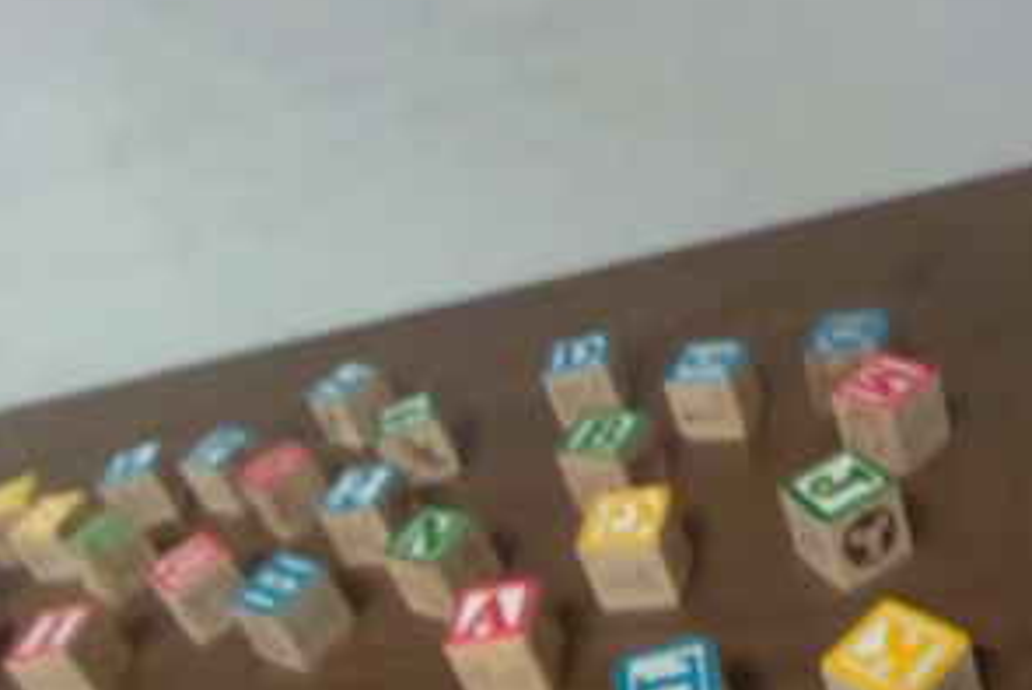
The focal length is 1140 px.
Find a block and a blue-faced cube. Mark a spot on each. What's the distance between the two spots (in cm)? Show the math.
Block: at (900, 670), depth ≈ 30.1 cm
Blue-faced cube: at (295, 618), depth ≈ 42.2 cm
Difference in the image plane ≈ 19.3 cm
Depth difference = 42.2 - 30.1 = 12.1 cm
Total distance = √(difference in the image plane² + depth difference²) = √(19.3² + 12.1²) = 22.8 cm
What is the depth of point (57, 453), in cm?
68.8
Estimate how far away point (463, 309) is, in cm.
66.8
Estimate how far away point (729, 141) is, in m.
0.609
